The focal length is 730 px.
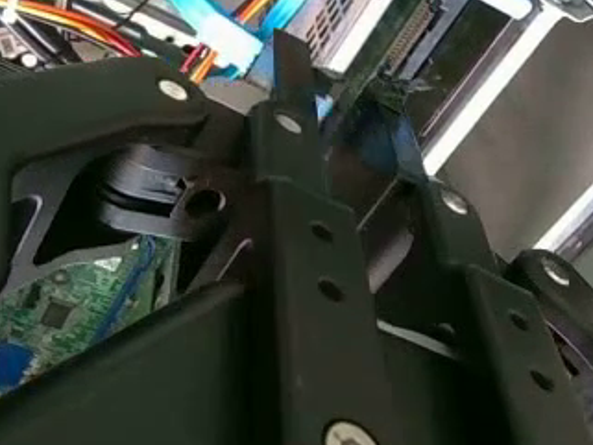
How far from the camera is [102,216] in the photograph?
0.353ft

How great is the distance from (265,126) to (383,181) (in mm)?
30

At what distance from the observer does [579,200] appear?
0.703 feet

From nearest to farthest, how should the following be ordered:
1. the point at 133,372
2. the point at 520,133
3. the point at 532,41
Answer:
the point at 133,372 < the point at 532,41 < the point at 520,133

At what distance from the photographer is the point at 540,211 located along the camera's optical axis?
248 mm

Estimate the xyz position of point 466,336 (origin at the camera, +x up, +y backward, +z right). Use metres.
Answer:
(-0.015, -0.098, 0.022)

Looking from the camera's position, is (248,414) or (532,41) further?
(532,41)

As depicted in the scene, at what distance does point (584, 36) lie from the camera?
0.878 feet

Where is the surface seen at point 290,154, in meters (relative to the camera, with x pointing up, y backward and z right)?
(0.010, -0.110, -0.001)

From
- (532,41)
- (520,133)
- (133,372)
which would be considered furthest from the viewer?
(520,133)

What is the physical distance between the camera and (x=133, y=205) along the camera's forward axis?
0.355ft

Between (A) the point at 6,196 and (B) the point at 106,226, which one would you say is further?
(B) the point at 106,226

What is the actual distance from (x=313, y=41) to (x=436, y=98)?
0.05 metres

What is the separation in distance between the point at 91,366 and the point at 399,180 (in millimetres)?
75

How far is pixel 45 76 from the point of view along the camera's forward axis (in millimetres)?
96

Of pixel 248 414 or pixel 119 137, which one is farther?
pixel 119 137

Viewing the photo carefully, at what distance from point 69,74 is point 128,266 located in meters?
0.33

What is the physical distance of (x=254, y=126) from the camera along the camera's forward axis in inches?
4.50

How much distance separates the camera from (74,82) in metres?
0.10

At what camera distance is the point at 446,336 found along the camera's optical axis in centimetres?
10.3

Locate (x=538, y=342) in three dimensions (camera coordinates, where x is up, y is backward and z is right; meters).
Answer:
(-0.015, -0.095, 0.031)

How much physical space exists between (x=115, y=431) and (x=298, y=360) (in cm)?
1.8
